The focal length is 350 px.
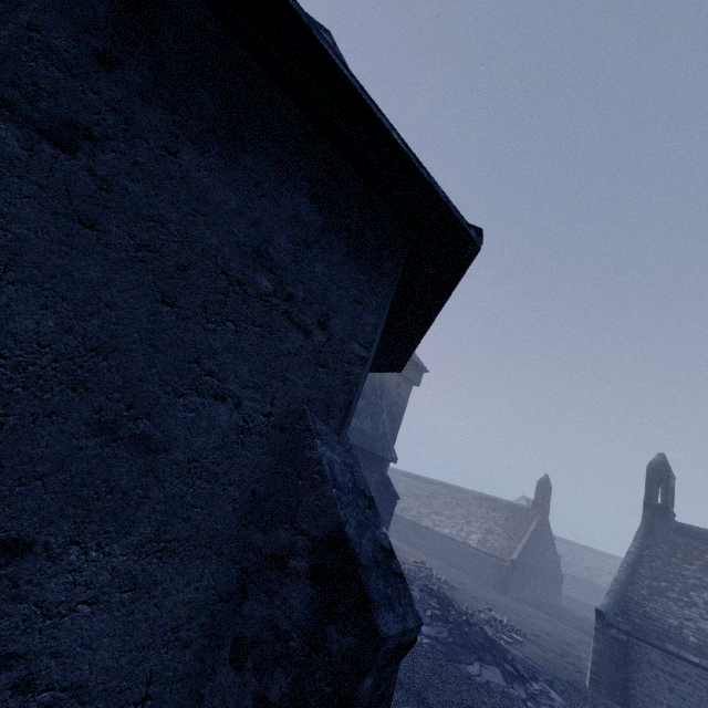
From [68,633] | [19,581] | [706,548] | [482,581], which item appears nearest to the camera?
[19,581]

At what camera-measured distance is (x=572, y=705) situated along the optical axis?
12.9m

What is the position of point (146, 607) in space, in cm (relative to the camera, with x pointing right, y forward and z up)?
(-124, 211, -152)

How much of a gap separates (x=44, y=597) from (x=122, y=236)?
6.52 ft

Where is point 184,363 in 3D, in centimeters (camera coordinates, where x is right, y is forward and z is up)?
(-110, 229, -6)

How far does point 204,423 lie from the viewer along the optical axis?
7.75ft

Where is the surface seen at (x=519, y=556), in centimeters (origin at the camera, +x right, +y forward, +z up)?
(1644, 3519, -2018)

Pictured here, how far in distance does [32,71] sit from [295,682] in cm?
364

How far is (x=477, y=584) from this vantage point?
33906 millimetres

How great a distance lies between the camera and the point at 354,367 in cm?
323

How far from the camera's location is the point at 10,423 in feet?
5.79

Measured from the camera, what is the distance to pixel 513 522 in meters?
40.0

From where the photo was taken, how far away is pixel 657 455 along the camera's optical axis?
2342cm

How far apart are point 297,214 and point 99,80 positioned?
4.55 feet

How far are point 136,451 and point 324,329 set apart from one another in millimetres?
1603

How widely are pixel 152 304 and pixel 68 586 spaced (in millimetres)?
1598

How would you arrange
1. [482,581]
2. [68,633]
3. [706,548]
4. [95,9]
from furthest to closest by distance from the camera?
1. [482,581]
2. [706,548]
3. [95,9]
4. [68,633]

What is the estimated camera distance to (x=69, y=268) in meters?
1.93

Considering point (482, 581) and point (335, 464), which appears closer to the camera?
point (335, 464)

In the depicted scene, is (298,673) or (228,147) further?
(228,147)

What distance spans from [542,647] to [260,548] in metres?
26.0

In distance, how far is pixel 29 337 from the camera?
5.97ft

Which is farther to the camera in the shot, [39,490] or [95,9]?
[95,9]
